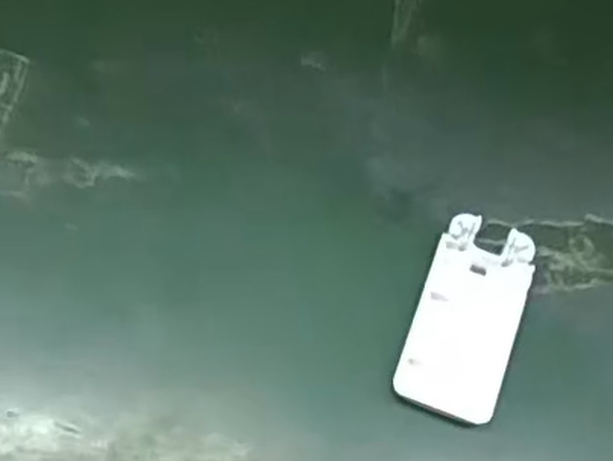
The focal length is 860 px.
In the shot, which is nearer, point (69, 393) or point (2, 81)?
point (69, 393)

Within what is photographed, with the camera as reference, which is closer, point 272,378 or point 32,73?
point 272,378

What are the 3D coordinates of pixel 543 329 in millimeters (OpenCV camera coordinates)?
(113, 47, 411)

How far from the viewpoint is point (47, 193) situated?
0.425 metres

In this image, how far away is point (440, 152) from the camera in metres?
0.442

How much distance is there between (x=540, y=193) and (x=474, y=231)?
0.047 m

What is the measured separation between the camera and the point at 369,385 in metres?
0.388

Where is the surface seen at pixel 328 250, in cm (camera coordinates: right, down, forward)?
(1.1, 1.0, 41.4)

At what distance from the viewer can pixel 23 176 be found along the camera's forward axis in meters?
0.428

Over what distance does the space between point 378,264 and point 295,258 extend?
0.131ft

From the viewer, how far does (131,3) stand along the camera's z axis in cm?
46.5

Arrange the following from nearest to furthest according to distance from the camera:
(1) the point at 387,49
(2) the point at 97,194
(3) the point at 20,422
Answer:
(3) the point at 20,422, (2) the point at 97,194, (1) the point at 387,49

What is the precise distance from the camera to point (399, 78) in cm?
46.0

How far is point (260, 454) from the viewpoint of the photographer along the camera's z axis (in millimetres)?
382

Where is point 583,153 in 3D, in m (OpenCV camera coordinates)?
(0.142, -0.039, 0.447)

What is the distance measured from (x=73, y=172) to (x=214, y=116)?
78 millimetres

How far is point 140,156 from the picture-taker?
0.434 m

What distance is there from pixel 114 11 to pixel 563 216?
0.260m

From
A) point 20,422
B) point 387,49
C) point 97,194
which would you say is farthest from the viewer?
point 387,49

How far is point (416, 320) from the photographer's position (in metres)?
0.398

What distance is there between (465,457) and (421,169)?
0.144m

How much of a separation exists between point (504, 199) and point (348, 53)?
0.115 meters

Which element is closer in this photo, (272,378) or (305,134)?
(272,378)
